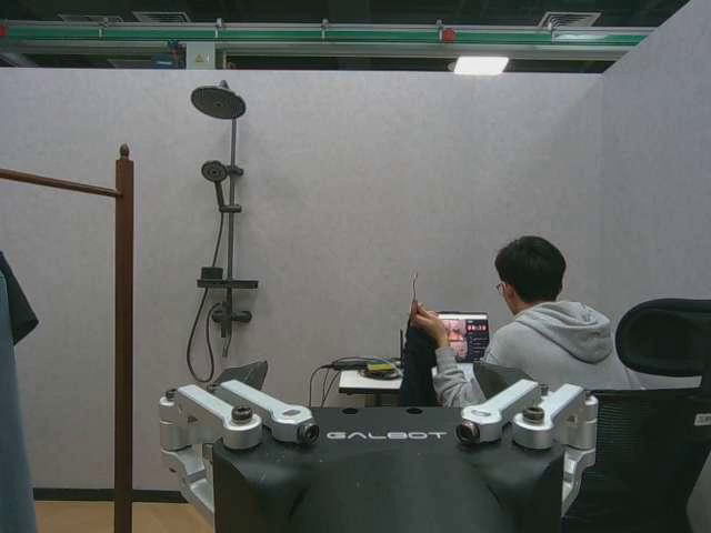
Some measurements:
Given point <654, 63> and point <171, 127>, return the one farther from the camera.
Farther: point <171, 127>
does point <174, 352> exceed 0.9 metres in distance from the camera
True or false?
true
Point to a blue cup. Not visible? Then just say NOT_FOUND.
NOT_FOUND
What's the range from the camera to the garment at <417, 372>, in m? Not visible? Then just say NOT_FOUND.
The garment at <417, 372> sits about 1.29 metres away.
